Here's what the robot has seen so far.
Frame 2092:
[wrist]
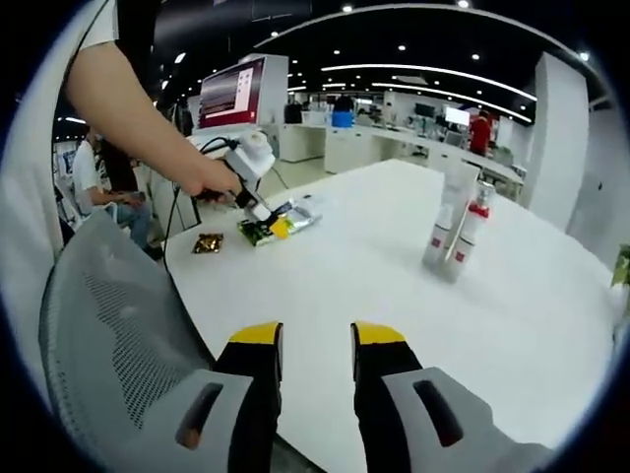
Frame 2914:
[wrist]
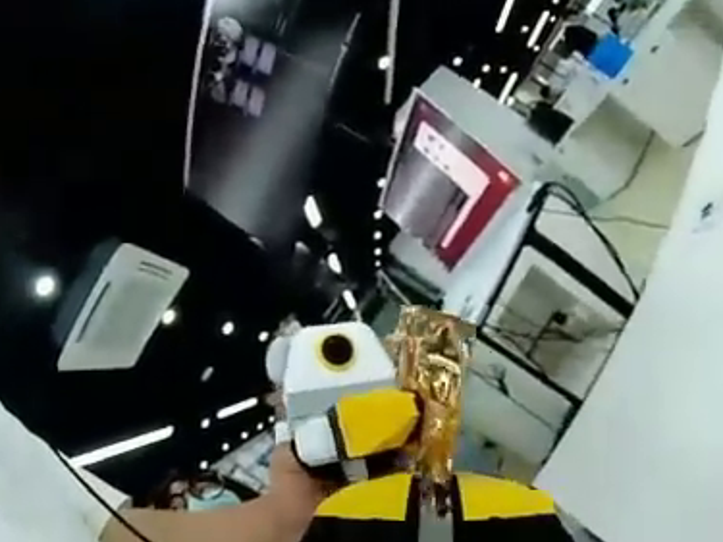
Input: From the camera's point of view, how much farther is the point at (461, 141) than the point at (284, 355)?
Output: 12.1 inches
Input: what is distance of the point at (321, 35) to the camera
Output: 22.5 inches
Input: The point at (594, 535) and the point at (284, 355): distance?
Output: 11.3 inches
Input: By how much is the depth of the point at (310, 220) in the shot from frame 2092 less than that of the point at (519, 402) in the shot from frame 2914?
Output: 46.4 inches
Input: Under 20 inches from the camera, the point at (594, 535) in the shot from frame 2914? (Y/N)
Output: Y
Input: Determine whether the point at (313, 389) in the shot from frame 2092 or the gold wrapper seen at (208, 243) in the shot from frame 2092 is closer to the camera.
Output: the point at (313, 389) in the shot from frame 2092
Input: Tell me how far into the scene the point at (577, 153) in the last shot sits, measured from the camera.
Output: 125.0 inches
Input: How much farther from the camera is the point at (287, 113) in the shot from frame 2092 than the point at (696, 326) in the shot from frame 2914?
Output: 118.9 inches
